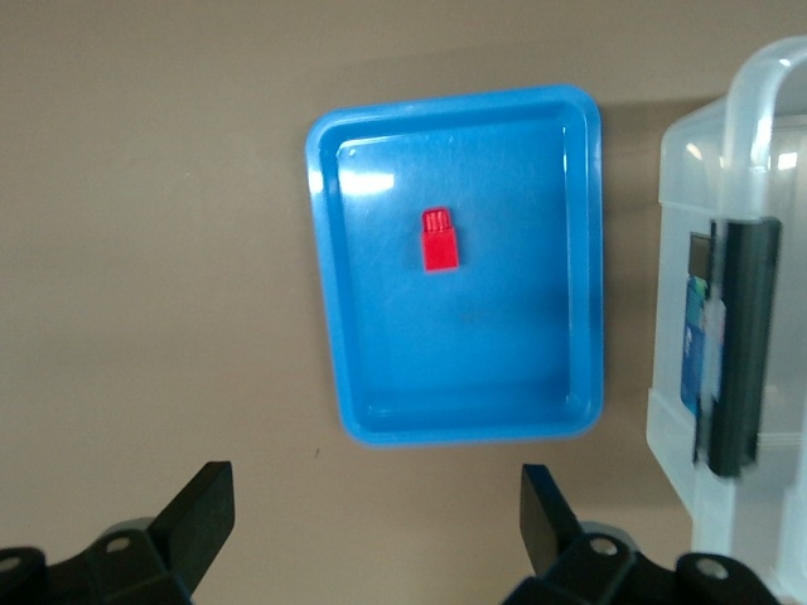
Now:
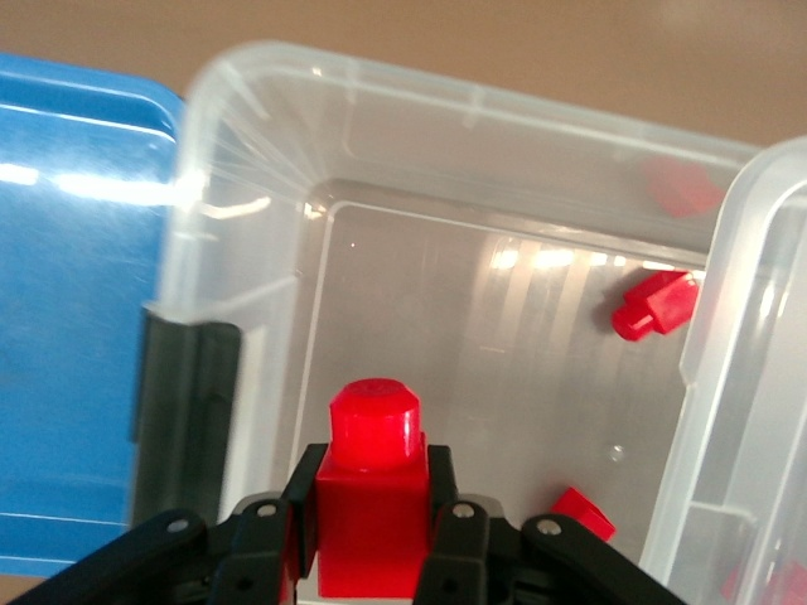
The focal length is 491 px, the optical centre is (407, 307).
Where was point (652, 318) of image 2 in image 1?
out of view
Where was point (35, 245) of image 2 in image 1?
[480, 219]
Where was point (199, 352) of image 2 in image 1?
[767, 233]
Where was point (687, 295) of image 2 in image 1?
out of view
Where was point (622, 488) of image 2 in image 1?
out of view
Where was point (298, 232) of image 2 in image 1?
[662, 167]
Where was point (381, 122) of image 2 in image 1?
out of view
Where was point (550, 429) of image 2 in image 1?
out of view
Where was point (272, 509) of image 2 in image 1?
on the gripper
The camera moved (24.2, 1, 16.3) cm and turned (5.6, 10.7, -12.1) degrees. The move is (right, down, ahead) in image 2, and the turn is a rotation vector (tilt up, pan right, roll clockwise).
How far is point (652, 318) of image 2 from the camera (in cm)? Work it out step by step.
In image 1: out of view, so can't triangulate
Estimated depth: about 33.9 cm
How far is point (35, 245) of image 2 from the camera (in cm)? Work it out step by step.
In image 1: (480, 219)
Lens distortion: small
With the camera's turn undone = (480, 219) rotated by (-5.6, -10.7, 12.1) degrees = (399, 276)
Disparity in x = 399 - 35 = 364 px
Pixels from centre = 399 - 407 = -8 px
Depth = (focal length * move right - pixels from centre * move ahead) / disparity = (491 * 24.2 - (-8) * 16.3) / 364 = (11882.2 - (-130.4)) / 364 = 12012.6 / 364 = 33.0 cm
